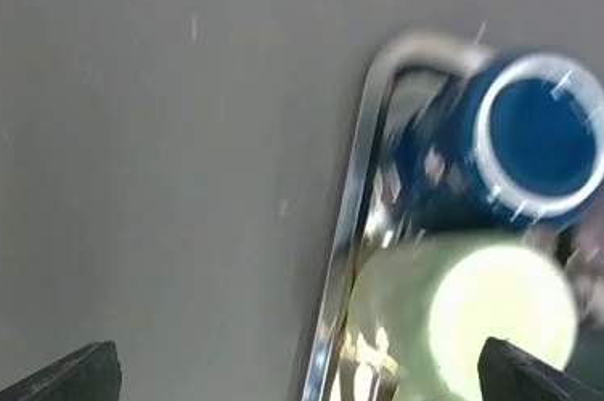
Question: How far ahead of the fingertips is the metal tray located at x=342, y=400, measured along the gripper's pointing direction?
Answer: Estimated 3.6 in.

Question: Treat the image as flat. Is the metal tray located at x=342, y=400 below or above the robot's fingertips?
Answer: The metal tray located at x=342, y=400 appears below the robot's fingertips in the image.

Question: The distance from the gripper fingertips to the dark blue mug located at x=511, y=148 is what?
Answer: About 7.1 in.

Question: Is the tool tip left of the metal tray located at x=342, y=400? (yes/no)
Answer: yes

